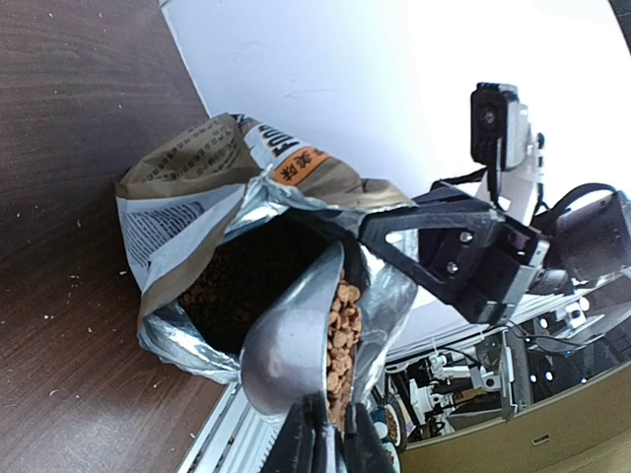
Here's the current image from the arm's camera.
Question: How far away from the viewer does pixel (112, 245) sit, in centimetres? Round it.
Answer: About 30 centimetres

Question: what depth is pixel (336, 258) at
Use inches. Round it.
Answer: About 6 inches

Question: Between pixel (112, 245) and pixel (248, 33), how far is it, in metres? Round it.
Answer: About 0.54 metres

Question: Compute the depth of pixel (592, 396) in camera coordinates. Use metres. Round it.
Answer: About 1.91 metres

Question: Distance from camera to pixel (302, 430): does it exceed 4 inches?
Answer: Nope

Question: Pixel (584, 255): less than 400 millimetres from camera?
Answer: Yep

